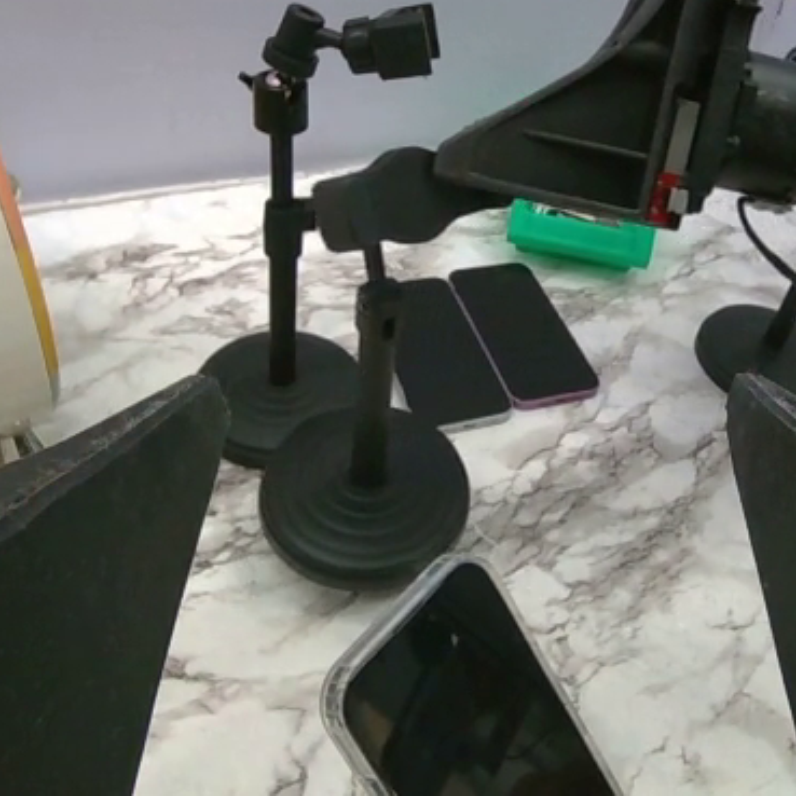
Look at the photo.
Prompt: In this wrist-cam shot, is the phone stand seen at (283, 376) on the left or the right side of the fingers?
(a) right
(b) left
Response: (b)

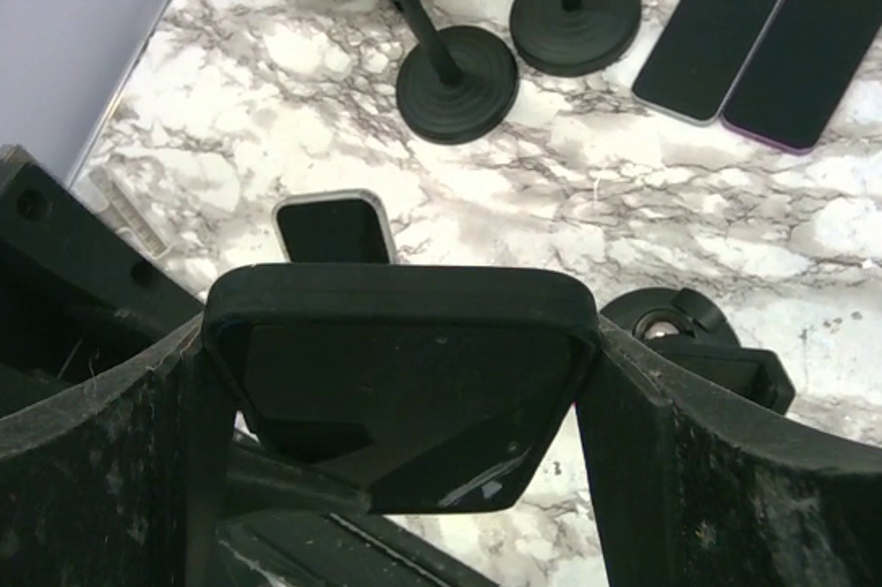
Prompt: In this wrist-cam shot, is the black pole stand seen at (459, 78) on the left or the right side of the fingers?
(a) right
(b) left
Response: (a)

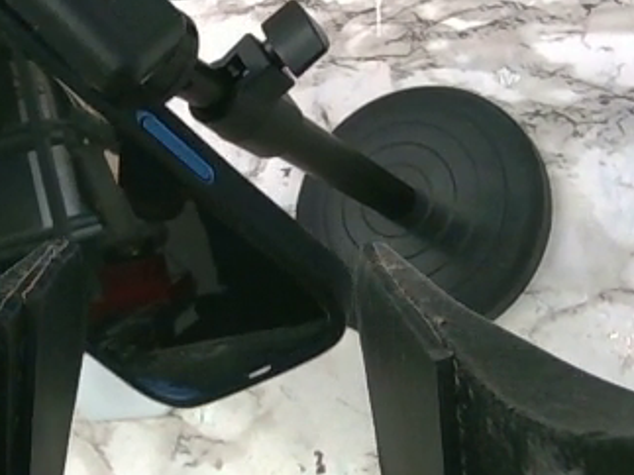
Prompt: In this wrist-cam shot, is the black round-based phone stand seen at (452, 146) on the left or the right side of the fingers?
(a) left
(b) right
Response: (b)

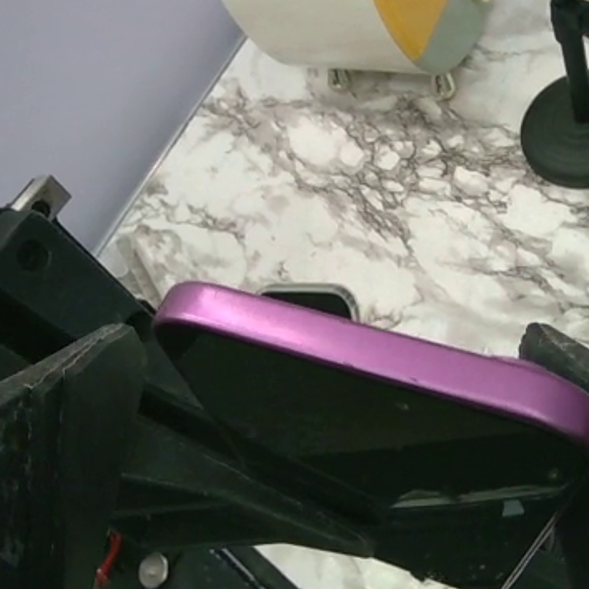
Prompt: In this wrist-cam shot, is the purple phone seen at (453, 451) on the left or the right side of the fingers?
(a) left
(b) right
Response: (b)

